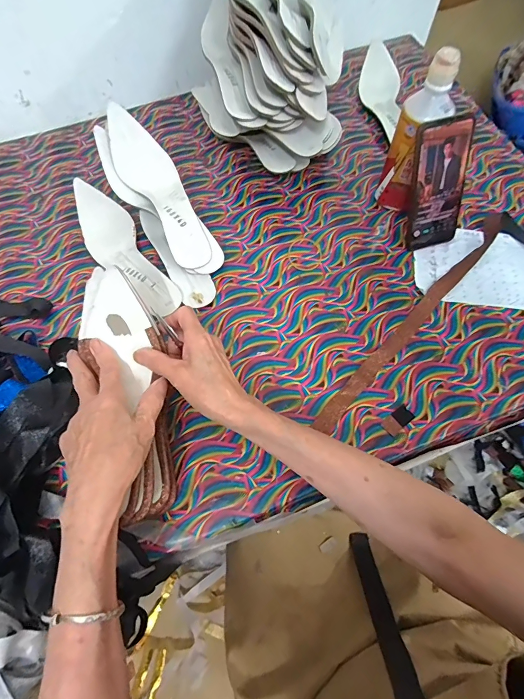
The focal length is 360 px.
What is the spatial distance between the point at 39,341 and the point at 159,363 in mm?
233

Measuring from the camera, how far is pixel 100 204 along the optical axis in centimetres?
54.5

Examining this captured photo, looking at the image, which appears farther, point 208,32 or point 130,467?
point 208,32

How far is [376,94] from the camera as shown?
678 millimetres

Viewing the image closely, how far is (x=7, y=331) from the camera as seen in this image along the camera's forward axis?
494 millimetres

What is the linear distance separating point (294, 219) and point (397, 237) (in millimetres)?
163

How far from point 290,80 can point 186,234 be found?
0.248 m

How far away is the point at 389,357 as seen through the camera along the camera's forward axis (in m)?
0.476

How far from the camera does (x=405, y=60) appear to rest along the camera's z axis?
29.36 inches

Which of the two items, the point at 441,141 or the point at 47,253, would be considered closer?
the point at 441,141

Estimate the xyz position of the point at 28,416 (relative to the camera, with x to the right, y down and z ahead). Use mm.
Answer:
(-254, 73, 390)

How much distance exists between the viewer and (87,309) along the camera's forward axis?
39.0 centimetres

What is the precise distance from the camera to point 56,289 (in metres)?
0.533

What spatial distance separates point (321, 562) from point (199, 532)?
0.186 metres

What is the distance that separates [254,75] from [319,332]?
14.23 inches

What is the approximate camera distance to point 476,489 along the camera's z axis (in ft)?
3.466

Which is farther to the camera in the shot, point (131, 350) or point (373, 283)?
point (373, 283)

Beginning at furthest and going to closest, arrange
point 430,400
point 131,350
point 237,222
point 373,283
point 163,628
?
1. point 163,628
2. point 237,222
3. point 373,283
4. point 430,400
5. point 131,350

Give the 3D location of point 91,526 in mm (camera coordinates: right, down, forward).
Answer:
(-128, 132, 268)

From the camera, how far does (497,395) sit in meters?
0.454

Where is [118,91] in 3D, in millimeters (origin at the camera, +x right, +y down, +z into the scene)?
(-273, -491, 683)

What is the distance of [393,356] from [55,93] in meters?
0.743

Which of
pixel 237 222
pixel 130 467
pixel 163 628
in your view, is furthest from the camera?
pixel 163 628
